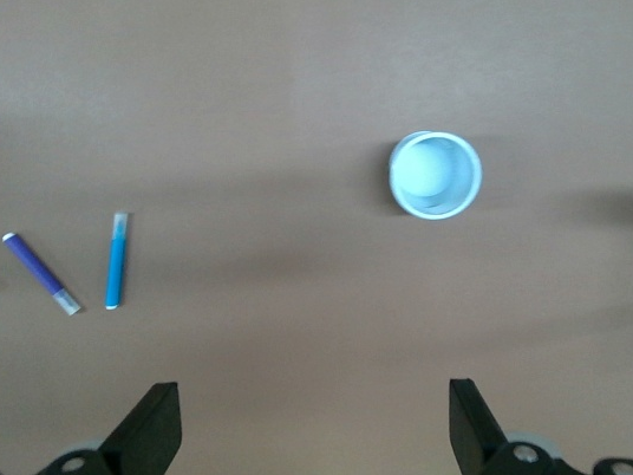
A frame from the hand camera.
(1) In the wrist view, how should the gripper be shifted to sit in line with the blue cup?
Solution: Right 0.123m, up 0.080m.
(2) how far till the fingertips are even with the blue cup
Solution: 0.398m.
